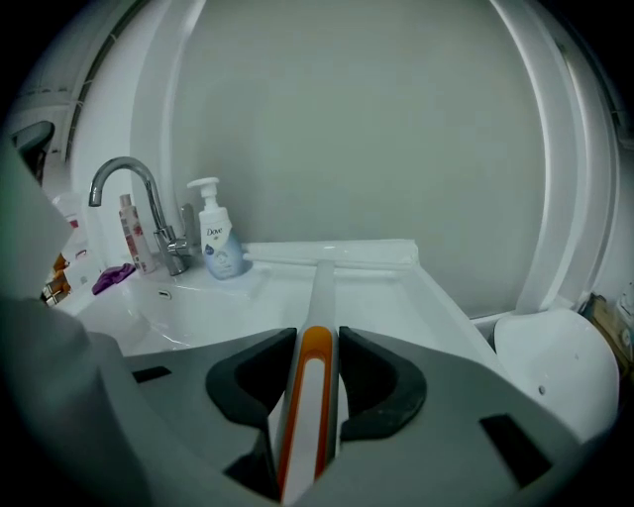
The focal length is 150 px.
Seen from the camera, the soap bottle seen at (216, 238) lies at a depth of 21 centimeters.
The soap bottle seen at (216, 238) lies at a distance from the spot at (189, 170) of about 40 centimeters.
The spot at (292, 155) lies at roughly 33 centimeters from the camera.
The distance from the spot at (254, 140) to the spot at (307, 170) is 17 centimeters.
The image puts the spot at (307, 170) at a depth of 34 centimeters.
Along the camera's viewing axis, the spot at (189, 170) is 37 centimeters out.
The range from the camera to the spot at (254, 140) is 32 centimeters.
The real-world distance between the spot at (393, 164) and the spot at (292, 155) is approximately 25 centimeters.
